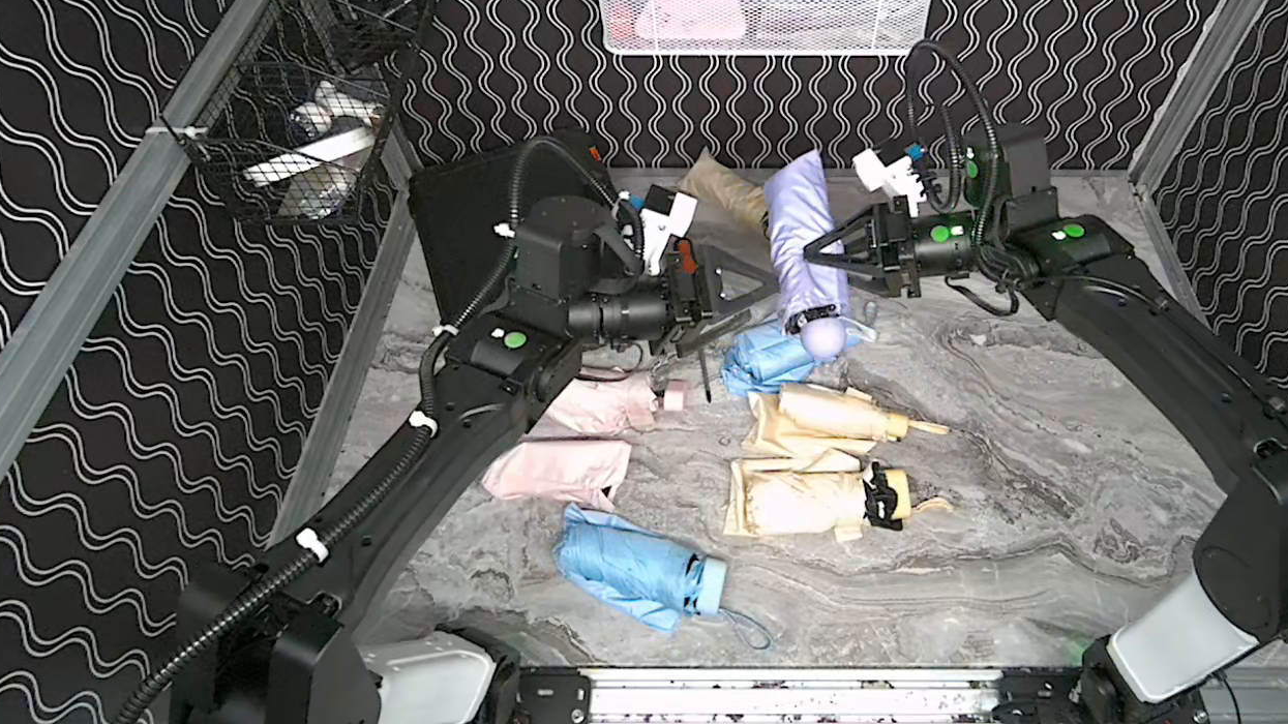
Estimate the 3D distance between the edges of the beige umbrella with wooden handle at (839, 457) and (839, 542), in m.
0.093
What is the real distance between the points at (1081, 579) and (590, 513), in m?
0.547
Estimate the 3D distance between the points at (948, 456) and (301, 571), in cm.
71.8
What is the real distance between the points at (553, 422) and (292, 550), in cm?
50.4
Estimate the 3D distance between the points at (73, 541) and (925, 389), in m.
0.872
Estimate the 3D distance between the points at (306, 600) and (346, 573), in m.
0.022
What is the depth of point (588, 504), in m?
0.873
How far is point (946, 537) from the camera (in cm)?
87.1
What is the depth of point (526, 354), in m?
0.563
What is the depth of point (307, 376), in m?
0.992
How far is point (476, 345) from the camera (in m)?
0.566
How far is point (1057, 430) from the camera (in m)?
0.957
